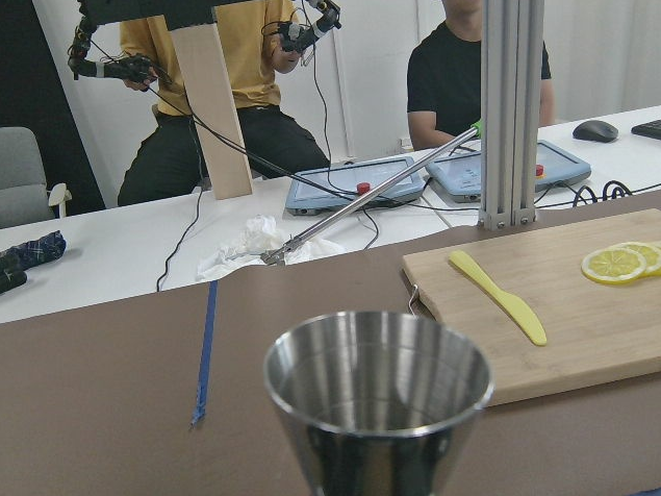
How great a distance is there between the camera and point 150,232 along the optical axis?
1.089 m

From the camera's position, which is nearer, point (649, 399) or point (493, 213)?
point (649, 399)

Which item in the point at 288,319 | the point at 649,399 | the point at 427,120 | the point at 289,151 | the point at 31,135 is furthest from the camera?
the point at 31,135

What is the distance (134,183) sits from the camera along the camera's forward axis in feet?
4.407

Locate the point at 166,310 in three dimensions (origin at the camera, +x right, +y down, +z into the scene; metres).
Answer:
(-0.199, 0.075, 0.587)

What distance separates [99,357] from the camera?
521 millimetres

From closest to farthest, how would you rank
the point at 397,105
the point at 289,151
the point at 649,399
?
the point at 649,399 → the point at 289,151 → the point at 397,105

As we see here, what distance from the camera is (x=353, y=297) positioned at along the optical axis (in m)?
0.552

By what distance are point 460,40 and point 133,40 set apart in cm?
104.5

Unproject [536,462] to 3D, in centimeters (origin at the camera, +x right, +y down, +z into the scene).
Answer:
(14.4, 15.0, 33.8)

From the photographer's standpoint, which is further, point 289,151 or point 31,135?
point 31,135

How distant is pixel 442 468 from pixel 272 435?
22.3 centimetres

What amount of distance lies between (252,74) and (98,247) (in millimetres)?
778

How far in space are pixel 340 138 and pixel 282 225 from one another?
161.3 centimetres

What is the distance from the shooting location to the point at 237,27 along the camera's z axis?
4.737 feet

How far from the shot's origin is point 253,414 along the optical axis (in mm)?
417

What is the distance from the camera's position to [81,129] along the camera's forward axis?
226.0cm

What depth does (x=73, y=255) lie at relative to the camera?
1.031m

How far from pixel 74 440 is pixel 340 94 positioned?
224.1cm

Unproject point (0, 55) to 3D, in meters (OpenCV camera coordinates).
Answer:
(-1.339, -0.780, 1.953)

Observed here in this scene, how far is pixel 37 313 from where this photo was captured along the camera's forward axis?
32.85 inches

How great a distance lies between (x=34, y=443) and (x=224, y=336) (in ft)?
0.630
